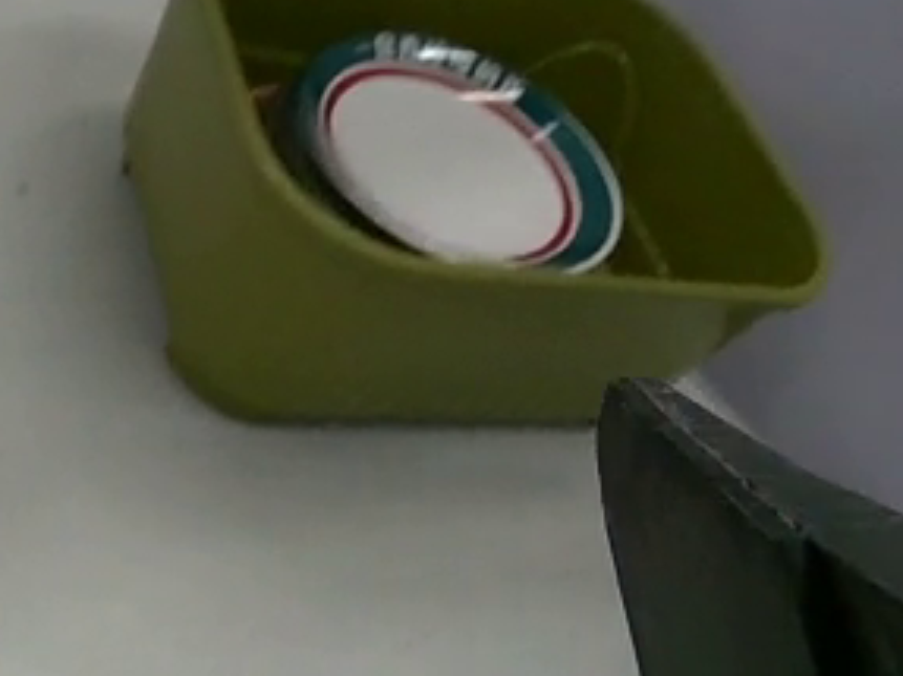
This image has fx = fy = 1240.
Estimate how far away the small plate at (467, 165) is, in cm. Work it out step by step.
Physical size ~ 20.7 cm
Edge pixels: (302, 79), (618, 236)
Size in pixels = sqrt((618 - 302)**2 + (236 - 79)**2) = 353 px
Distance from the camera = focal length * physical size / size in pixels = 1240 * 20.7 / 353 = 72.7 cm
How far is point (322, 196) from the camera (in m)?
0.682
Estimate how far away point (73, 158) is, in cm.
73.0
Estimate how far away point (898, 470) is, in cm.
82.8
